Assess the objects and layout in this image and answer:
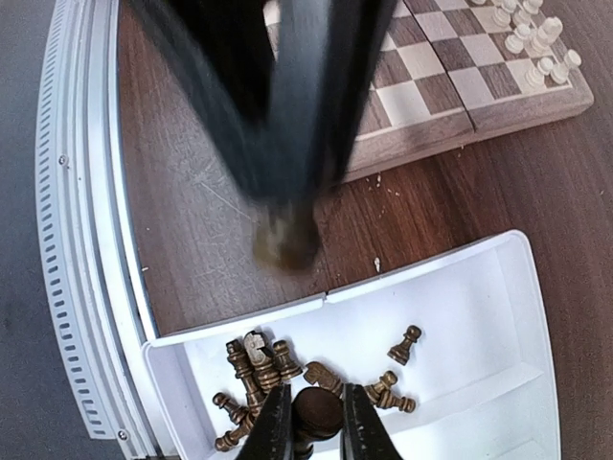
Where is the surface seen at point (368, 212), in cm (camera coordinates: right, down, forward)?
(4.1, -1.1, 23.0)

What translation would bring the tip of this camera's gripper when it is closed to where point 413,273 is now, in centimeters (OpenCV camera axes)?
(5.8, -2.8, 9.0)

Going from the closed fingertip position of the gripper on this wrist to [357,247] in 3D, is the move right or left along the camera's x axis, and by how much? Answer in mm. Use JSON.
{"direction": "right", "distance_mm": 31}

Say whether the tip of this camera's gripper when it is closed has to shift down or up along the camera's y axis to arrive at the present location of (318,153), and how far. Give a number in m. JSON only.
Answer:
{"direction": "up", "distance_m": 0.067}

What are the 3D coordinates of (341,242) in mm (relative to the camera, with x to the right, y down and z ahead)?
(21, 11, 230)

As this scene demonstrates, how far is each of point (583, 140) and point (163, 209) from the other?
37.7 cm

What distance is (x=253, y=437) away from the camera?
2.53 inches

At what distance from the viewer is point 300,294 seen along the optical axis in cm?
22.8

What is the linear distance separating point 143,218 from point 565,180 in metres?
0.36

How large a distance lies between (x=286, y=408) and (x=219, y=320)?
166 mm

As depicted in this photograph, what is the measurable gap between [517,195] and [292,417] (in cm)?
23.1

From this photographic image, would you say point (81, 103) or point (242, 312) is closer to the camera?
point (242, 312)

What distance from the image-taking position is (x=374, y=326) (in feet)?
0.71

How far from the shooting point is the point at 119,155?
25.8cm

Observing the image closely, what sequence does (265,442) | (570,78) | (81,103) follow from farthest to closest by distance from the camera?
(81,103), (570,78), (265,442)

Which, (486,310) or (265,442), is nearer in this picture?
(265,442)

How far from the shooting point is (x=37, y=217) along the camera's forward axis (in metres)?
0.26

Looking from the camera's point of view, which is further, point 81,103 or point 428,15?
point 81,103

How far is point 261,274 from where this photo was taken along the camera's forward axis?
9.16 inches

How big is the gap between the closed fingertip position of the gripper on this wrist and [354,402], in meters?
0.02

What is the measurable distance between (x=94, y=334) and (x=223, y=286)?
0.14m

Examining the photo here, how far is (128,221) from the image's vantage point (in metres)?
0.25

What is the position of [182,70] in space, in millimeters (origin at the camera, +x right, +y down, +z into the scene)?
(-25, -30, 55)

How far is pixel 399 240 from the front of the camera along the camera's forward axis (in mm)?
226

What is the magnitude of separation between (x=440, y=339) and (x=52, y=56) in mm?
534

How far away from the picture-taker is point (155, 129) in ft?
0.84

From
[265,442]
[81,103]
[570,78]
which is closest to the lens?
[265,442]
